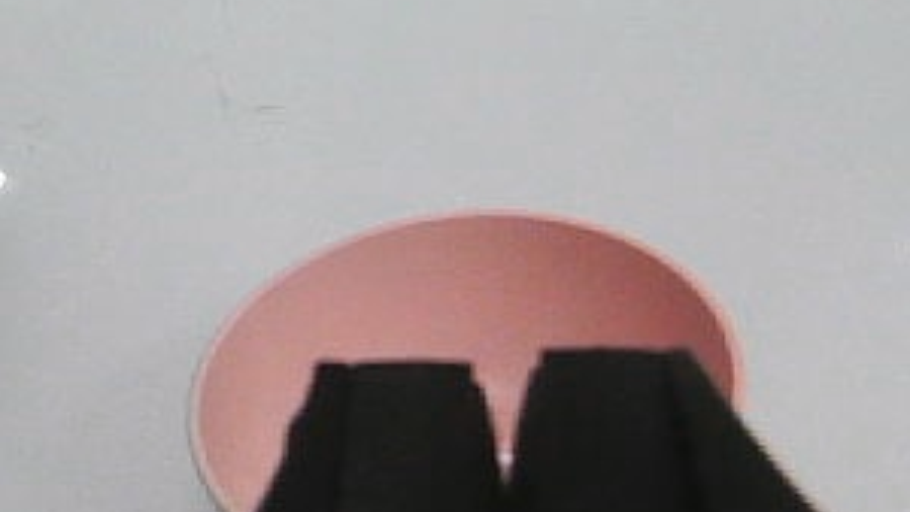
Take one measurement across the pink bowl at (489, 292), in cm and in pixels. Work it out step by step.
Actual size ≈ 13.6 cm
Opposite edges: (192, 401), (698, 287)
Size in the image = √((698 - 192)² + (401 - 287)²) = 519 px
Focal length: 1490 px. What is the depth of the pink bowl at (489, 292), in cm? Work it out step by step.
Depth = focal length × actual size / size in the image = 1490 × 13.6 / 519 = 39.0 cm
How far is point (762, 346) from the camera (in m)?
0.457
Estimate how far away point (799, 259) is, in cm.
49.5
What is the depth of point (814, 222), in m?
0.512
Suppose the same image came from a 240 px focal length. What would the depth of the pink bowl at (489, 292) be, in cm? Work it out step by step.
Depth = focal length × actual size / size in the image = 240 × 13.6 / 519 = 6.3 cm
